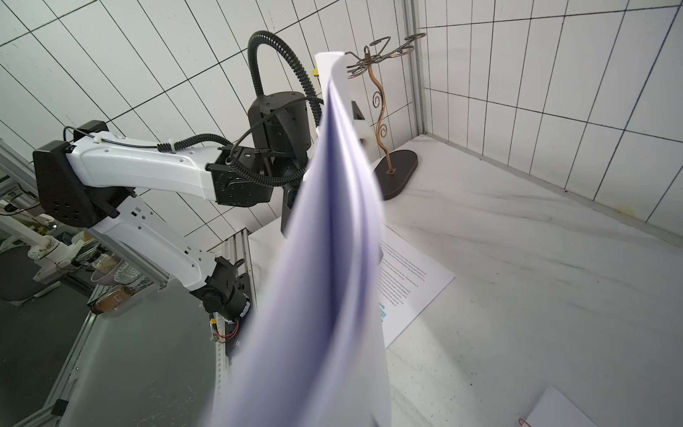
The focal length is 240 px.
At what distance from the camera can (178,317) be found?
647mm

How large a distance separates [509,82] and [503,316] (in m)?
0.472

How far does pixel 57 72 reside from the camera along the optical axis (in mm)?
482

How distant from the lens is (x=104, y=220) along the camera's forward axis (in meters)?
0.360

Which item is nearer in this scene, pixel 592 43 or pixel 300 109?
pixel 300 109

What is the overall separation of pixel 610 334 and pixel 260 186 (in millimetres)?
528

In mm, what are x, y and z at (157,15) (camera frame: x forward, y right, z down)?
(500, -365, -389)

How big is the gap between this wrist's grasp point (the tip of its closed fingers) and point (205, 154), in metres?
0.320

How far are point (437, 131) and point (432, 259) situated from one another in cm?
50.8

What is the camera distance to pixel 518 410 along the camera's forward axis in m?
0.317

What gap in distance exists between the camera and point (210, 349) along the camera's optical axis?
54.7 cm

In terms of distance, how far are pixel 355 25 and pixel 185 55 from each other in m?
0.441

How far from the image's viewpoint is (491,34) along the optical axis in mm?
521

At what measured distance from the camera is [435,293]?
45.9 centimetres

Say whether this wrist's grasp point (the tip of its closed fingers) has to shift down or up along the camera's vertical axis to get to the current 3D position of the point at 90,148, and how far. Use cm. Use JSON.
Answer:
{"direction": "up", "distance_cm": 13.1}

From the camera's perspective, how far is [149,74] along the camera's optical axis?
54.0 centimetres

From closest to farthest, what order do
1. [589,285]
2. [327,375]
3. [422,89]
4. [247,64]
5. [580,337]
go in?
[327,375]
[580,337]
[589,285]
[247,64]
[422,89]

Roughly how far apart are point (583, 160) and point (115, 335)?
1.216 meters

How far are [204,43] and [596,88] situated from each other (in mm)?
780

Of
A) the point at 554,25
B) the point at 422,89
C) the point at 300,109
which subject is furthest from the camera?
the point at 422,89

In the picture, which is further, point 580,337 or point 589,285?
point 589,285

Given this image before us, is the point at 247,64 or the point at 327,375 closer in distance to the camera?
the point at 327,375

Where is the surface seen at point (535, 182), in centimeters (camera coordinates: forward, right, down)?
(56.7, 48.6, -6.9)

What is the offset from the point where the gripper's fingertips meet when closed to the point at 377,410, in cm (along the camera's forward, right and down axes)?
(16.8, 5.1, 15.3)

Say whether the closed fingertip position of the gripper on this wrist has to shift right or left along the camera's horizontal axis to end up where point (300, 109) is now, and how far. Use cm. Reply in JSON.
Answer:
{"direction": "left", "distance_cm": 3.6}

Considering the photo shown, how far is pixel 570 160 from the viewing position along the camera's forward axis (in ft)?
1.634

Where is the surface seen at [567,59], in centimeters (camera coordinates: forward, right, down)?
(42.6, 42.2, -25.7)
